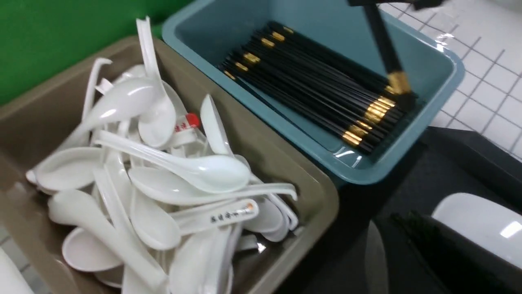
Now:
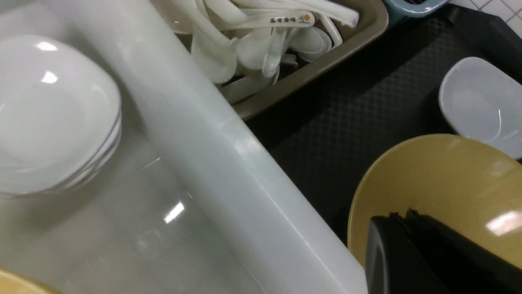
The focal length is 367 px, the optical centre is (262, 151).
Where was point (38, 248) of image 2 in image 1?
out of view
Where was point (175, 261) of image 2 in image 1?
out of view
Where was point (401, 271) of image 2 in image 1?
on the gripper
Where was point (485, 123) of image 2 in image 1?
hidden
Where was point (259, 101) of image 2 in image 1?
out of view
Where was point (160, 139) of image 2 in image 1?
out of view
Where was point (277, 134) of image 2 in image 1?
out of view
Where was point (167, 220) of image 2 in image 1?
out of view
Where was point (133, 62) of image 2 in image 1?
out of view
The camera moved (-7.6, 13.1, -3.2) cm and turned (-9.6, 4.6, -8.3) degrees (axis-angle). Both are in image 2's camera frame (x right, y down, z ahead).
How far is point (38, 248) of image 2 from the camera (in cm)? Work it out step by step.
Same point in image 1: out of view, so can't triangulate
Depth ≈ 33.5 cm
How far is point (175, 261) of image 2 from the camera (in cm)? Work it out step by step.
Same point in image 1: out of view, so can't triangulate
Depth ≈ 34.9 cm
